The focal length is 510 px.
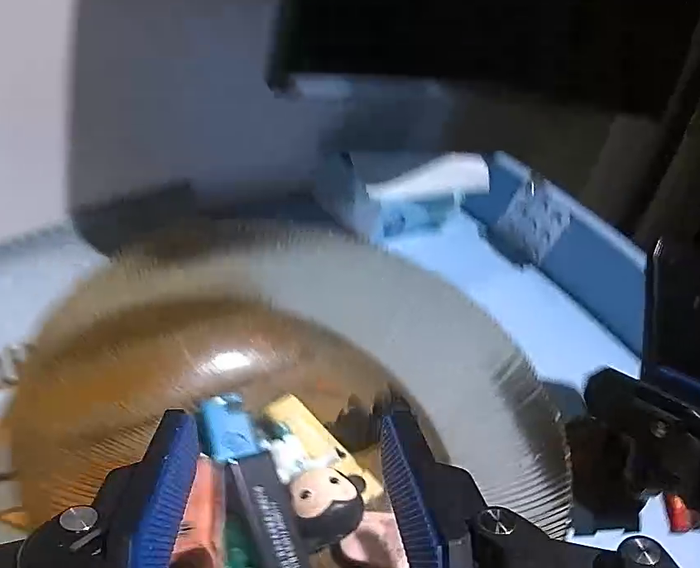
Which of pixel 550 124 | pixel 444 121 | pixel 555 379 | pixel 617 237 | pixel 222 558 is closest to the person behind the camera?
pixel 222 558

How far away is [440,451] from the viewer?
309 millimetres

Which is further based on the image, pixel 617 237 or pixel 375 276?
pixel 617 237

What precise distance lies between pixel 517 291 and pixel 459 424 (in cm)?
22.1

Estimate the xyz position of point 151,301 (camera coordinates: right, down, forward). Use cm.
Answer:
(-11.4, 1.0, 27.7)

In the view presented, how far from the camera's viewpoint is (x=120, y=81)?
29.8 cm

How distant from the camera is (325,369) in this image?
1.093 ft

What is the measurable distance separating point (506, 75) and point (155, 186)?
1.018 feet

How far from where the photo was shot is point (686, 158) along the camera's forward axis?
1.482 metres

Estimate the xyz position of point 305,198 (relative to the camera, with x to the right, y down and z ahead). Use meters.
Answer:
(-0.043, -0.085, 0.500)

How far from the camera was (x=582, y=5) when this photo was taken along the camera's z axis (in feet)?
1.367

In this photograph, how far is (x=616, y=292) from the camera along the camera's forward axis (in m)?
0.466

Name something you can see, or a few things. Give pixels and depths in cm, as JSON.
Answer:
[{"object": "black stick", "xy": [274, 534], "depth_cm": 20.1}]

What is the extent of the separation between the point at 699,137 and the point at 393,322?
1.745 metres

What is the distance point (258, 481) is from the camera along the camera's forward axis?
211mm

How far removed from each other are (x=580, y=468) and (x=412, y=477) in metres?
0.294

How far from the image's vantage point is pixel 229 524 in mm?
205

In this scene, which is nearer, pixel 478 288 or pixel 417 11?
pixel 417 11
